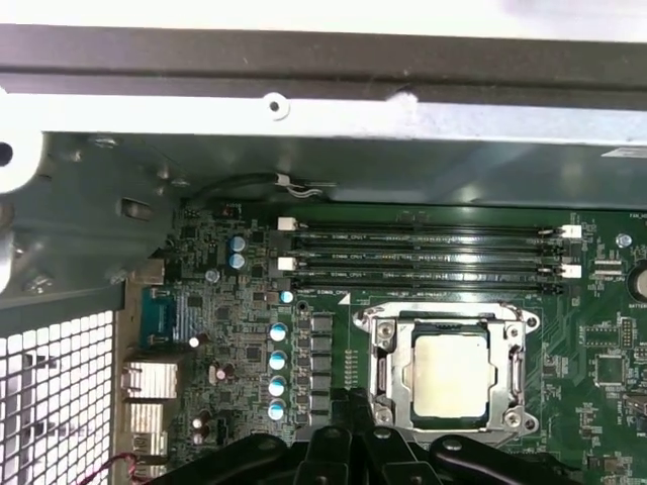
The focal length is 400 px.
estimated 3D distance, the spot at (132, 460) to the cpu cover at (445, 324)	17.4 cm
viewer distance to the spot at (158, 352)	20.1 cm
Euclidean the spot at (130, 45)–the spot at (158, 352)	16.6 cm
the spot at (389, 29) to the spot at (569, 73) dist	3.3 cm
